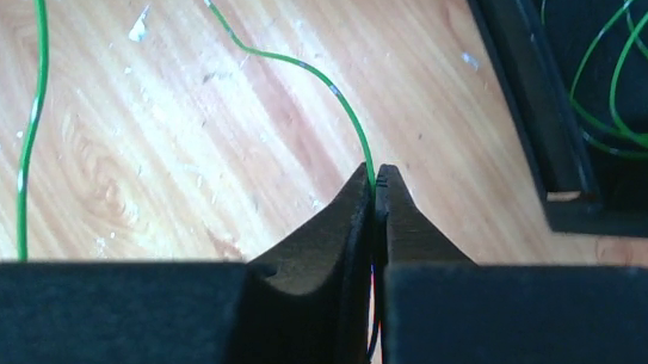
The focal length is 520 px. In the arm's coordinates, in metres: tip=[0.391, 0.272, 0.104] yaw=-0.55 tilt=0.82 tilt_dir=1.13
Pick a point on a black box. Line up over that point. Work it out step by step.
Black box: at (520, 72)
Going straight down, the gripper lands at: (407, 143)
Error right in the picture ≈ 0.045 m
Error up in the picture ≈ 0.032 m
Picture right, in the arm's axes = (cos(yaw), sin(yaw)) = (cos(-0.55), sin(-0.55)) = (0.853, -0.523)
Picture up, in the arm's axes = (-sin(yaw), cos(yaw)) = (0.523, 0.853)
Move = error right × picture right + error up × picture up = 0.045 × (0.853, -0.523) + 0.032 × (0.523, 0.853) = (0.055, 0.004) m
New position = tip + move = (0.391, 0.272) + (0.055, 0.004) = (0.446, 0.276) m
Distance to move = √(0.055² + 0.004²) = 0.055 m
Already lined up (within 0.02 m)? 0.055 ≥ 0.02, so no
